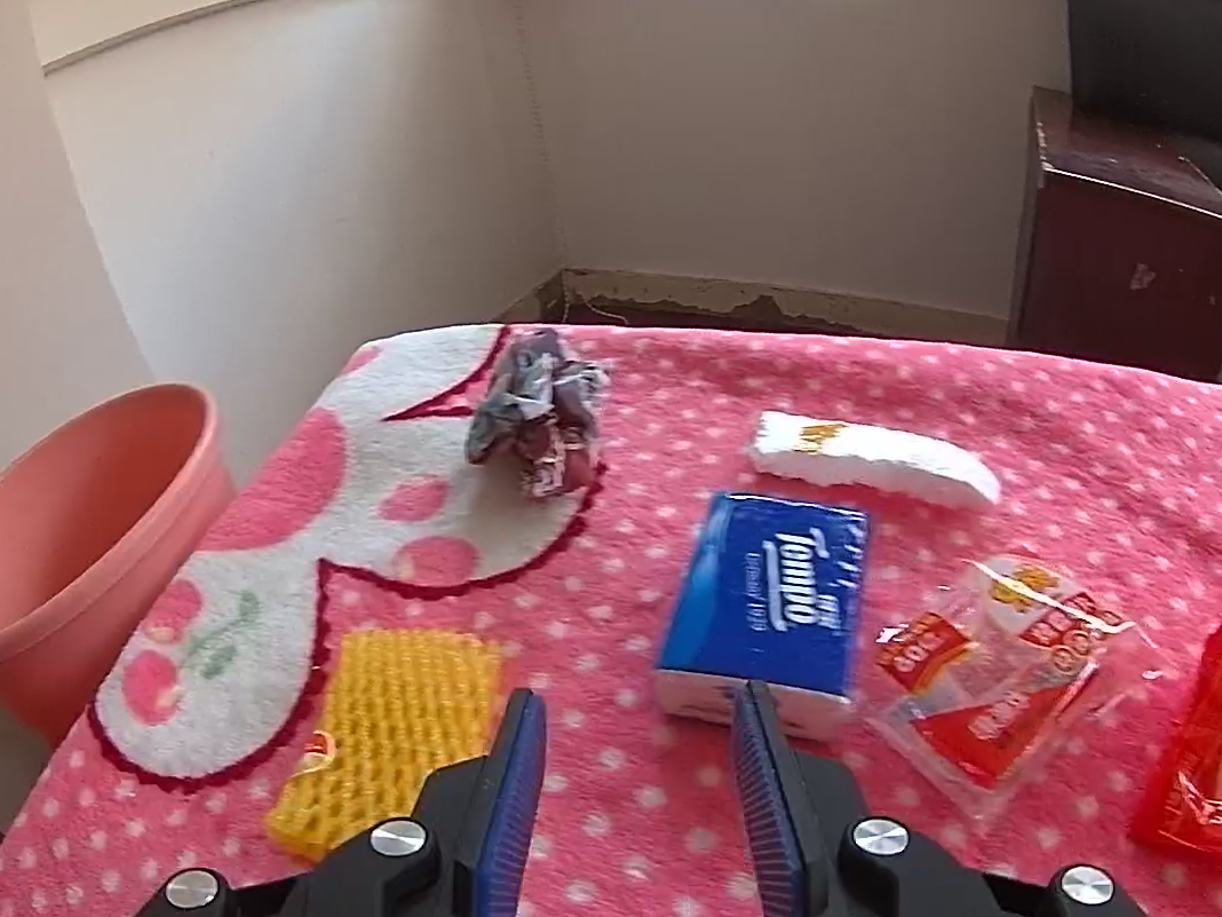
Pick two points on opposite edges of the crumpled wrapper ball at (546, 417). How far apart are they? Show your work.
Real size ~ 4.8 cm
Edge pixels: (485, 392), (599, 440)
Apparent size = sqrt((599 - 485)**2 + (440 - 392)**2) = 124 px
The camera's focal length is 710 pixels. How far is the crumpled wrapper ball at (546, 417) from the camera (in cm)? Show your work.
Distance = focal length * real size / apparent size = 710 * 4.8 / 124 = 27.5 cm
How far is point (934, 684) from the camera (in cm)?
17.1
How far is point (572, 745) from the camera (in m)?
0.198
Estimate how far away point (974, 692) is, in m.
0.165
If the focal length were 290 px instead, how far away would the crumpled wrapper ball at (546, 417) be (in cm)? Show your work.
Distance = focal length * real size / apparent size = 290 * 4.8 / 124 = 11.2 cm
